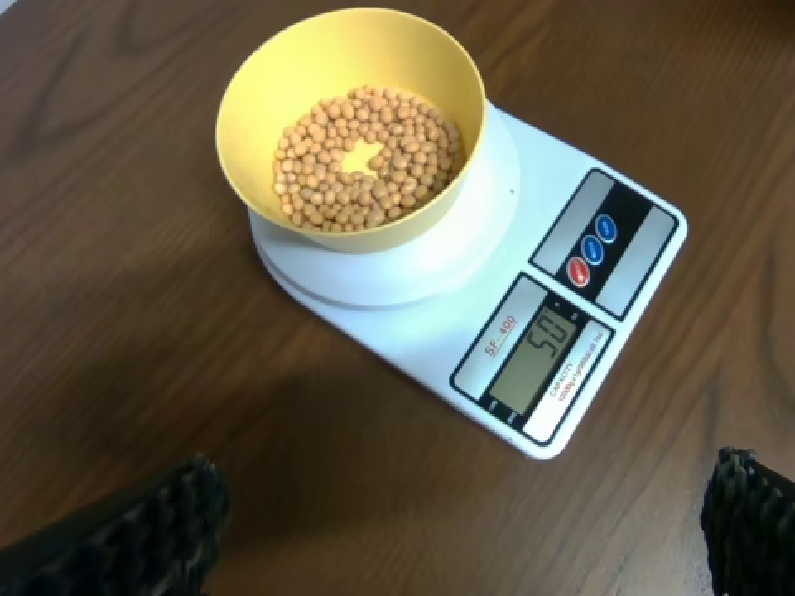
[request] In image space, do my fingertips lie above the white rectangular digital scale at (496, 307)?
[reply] no
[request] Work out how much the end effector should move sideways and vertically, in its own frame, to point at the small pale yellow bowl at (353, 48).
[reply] 5.7 centimetres left / 6.7 centimetres up
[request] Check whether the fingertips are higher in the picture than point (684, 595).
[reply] yes
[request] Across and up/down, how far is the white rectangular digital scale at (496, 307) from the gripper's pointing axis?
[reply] 1.3 centimetres right / 4.8 centimetres down
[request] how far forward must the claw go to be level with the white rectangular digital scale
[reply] ~16.5 centimetres
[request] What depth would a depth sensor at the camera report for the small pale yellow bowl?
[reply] ~26.6 centimetres
